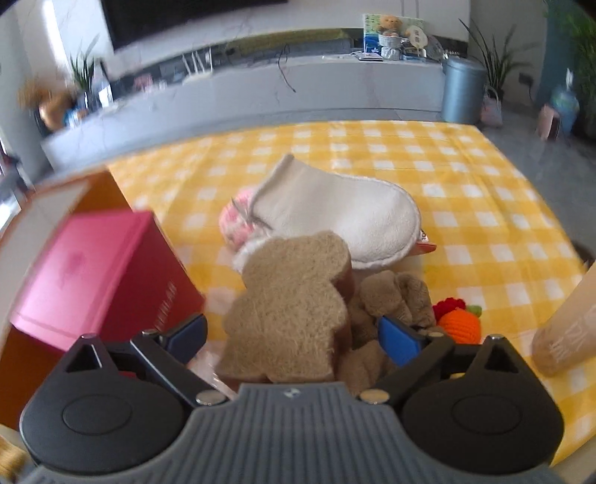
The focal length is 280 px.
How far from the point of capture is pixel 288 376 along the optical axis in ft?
0.410

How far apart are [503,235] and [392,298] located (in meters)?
0.214

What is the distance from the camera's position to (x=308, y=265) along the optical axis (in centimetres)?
18.0

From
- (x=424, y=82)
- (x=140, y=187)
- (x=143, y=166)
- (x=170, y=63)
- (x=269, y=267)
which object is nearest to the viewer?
(x=269, y=267)

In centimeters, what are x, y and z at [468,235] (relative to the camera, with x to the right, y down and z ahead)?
(19.9, -1.8, 27.3)

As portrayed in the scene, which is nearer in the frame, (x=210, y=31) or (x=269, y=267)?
(x=269, y=267)

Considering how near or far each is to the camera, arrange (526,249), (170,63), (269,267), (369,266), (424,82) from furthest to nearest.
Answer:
1. (170,63)
2. (424,82)
3. (526,249)
4. (369,266)
5. (269,267)

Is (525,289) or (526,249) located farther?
(526,249)

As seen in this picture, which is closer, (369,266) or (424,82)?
(369,266)

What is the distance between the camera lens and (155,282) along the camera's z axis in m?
0.181

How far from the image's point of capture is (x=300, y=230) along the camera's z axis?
238 mm

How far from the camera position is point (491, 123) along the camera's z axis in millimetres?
1202

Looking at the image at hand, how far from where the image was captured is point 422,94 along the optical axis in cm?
128.2

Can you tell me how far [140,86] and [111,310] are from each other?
6.643 ft

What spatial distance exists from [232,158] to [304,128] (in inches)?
5.64

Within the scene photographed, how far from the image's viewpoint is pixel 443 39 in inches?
45.97

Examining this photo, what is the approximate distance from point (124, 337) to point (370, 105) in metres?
1.604

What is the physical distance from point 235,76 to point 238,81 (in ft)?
0.106

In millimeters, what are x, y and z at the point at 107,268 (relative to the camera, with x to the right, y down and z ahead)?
(-122, 11, 153)

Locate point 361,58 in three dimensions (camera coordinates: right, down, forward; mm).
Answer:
(373, -1057, 1236)

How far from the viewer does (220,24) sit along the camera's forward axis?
120.5 centimetres

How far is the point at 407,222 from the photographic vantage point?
9.28 inches

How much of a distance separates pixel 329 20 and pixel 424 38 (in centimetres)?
56.3
